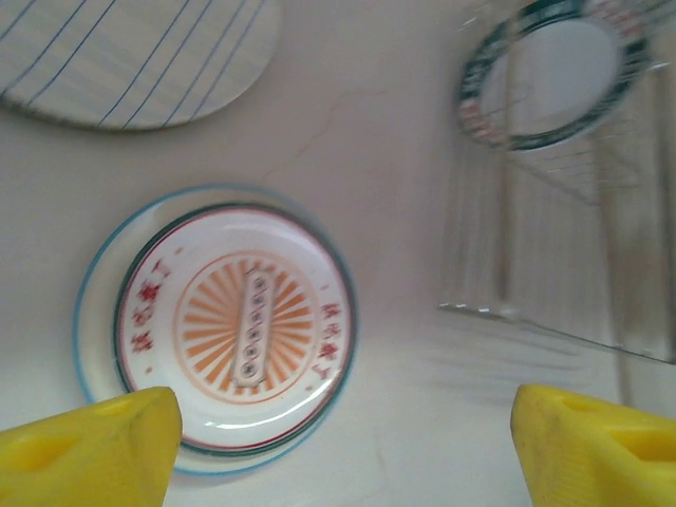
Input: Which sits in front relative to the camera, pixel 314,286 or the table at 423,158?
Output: pixel 314,286
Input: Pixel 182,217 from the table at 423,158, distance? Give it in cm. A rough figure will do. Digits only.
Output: 27
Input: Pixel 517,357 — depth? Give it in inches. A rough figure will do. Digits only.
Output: 19
